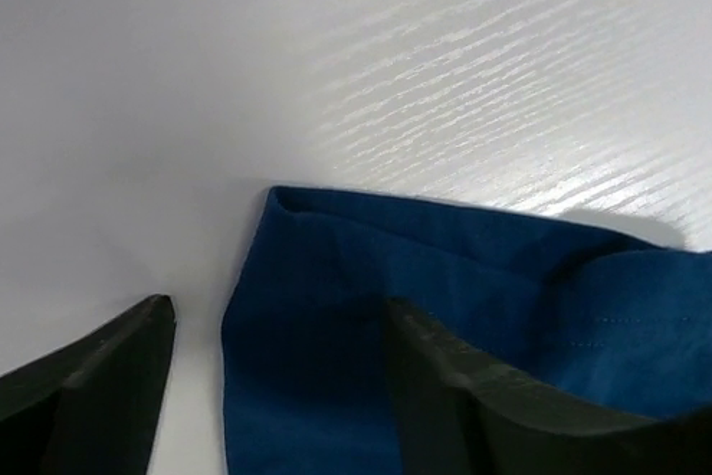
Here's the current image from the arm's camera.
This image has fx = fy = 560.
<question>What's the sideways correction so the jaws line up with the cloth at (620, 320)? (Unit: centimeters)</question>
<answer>right by 10 cm</answer>
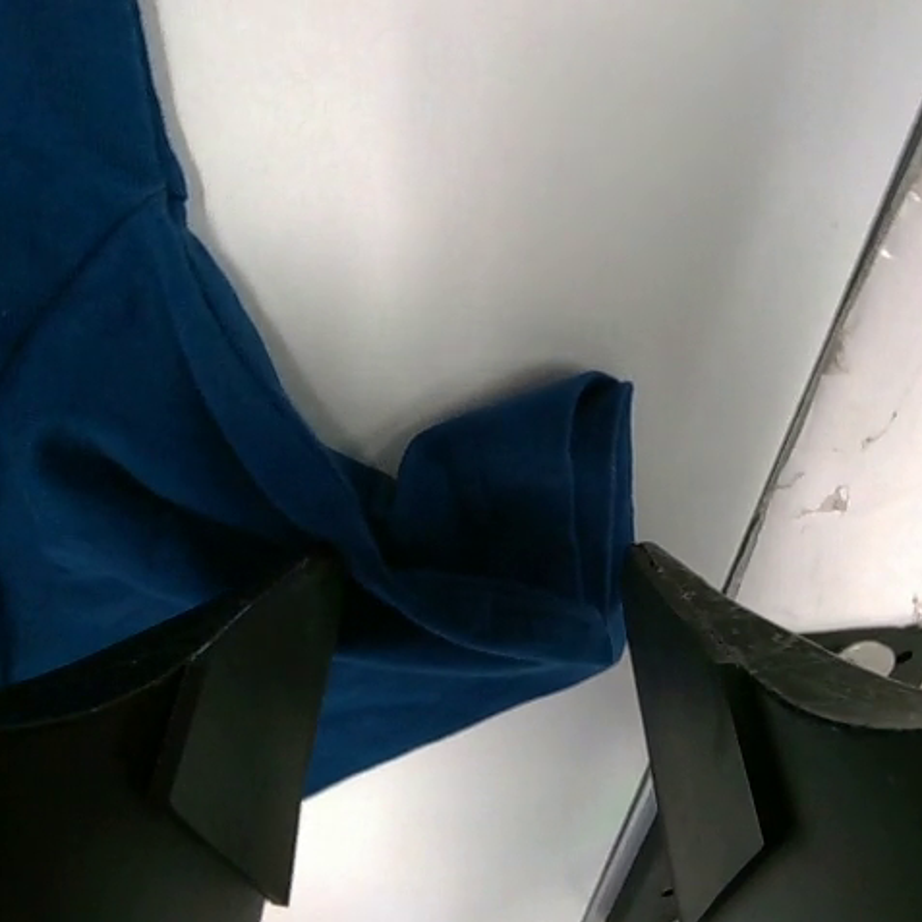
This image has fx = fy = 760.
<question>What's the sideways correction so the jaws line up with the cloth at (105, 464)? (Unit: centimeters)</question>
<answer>left by 7 cm</answer>
